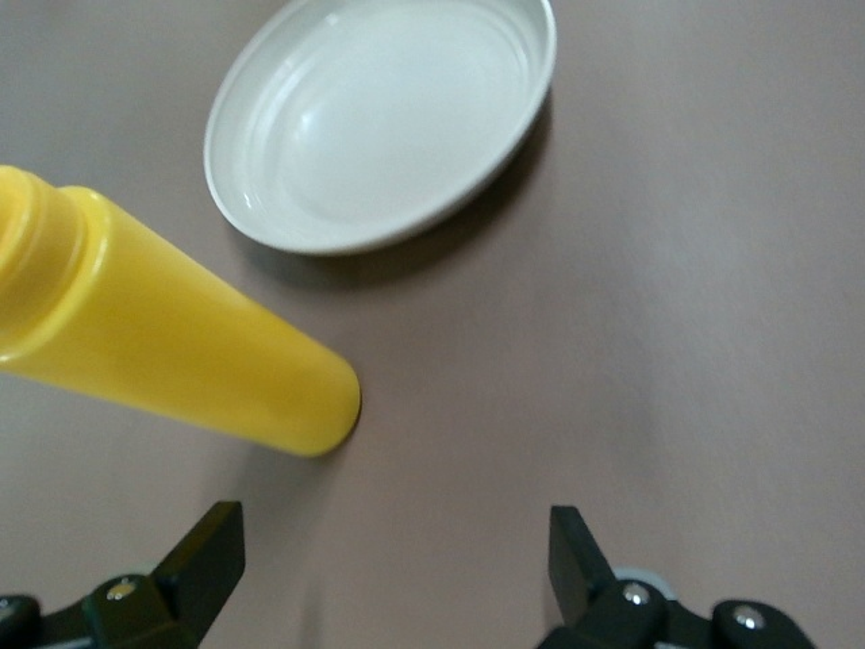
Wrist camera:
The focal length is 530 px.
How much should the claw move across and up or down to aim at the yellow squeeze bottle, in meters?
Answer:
left 0.065m and up 0.067m
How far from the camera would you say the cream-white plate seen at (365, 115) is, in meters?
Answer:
0.292m
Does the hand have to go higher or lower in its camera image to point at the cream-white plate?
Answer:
up
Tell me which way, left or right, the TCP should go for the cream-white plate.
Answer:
left
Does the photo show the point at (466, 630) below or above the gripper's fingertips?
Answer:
below
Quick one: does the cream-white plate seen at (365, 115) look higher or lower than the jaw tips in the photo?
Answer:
higher
